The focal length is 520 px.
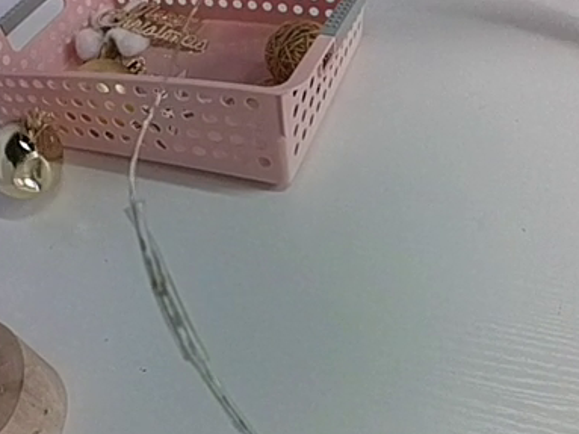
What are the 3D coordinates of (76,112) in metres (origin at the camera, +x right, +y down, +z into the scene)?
(-0.148, -0.074, 0.335)

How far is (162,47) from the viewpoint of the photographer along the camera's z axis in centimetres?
45.3

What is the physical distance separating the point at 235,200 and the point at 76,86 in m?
0.131

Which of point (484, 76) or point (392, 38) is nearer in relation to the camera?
point (484, 76)

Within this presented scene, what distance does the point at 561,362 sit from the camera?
245mm

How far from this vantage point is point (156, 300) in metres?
0.291

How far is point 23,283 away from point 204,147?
0.491 ft

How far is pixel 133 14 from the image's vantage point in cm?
46.1

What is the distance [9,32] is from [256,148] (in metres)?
0.263

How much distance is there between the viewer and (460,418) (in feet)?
0.767

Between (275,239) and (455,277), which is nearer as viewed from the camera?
(455,277)

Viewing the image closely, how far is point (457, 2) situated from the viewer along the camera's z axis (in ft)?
1.579

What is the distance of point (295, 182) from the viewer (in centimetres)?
33.9

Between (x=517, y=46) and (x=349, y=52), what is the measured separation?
164 millimetres

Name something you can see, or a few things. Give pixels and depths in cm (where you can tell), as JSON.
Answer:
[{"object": "woven tan ball", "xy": [289, 49]}, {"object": "pink perforated plastic basket", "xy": [213, 126], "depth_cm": 30.3}, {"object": "white table", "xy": [472, 295], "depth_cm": 27.6}]

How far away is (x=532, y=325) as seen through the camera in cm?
26.1

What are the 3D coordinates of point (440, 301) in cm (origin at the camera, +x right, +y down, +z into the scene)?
(8.4, 4.7, 27.6)

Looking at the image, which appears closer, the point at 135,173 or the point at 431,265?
the point at 431,265
